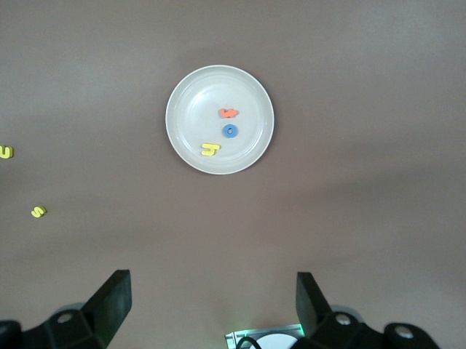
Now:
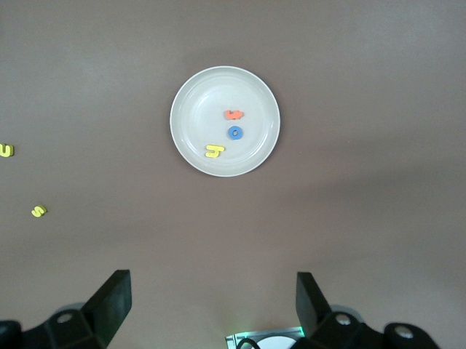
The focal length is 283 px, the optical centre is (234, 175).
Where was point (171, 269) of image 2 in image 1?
[169, 268]
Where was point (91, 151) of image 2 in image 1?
[89, 151]
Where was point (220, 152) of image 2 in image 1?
[215, 150]
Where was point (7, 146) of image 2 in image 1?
[7, 148]
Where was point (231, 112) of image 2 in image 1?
[225, 110]
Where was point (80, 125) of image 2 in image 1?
[78, 126]
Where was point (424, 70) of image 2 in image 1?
[415, 66]
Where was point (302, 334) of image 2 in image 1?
[302, 333]
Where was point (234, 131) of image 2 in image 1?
[229, 130]
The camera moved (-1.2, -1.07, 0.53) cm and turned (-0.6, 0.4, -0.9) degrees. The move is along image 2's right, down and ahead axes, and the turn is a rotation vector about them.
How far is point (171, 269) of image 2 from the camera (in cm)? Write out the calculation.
In image 1: (169, 268)
Lens distortion: small
Corrected for the turn = (169, 268) rotated by (0.6, -0.4, 0.9) degrees = (166, 264)
Shift in x = 166 - 171 = -5 px, too small to triangulate
Depth ≈ 62.1 cm
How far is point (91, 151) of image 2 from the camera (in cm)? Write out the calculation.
In image 1: (89, 151)
Lens distortion: small
Corrected for the turn = (89, 151) rotated by (0.6, -0.4, 0.9) degrees = (87, 146)
Shift in y = 146 - 151 = -5 px, too small to triangulate
Depth ≈ 55.0 cm
